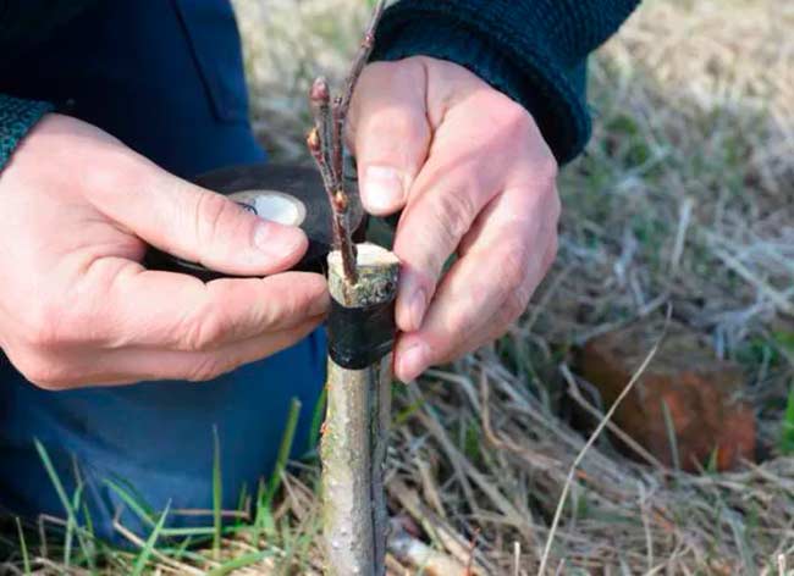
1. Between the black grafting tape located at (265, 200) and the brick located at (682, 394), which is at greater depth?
The brick is the farther one.
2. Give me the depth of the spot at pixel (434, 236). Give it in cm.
Looks like 56.0 cm.
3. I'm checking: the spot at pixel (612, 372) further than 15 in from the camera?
yes
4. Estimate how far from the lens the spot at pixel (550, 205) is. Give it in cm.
I'd estimate 60.6 cm.
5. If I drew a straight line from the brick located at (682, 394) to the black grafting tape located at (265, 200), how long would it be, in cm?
Close to 26.3 cm.
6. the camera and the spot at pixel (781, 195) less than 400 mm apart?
no
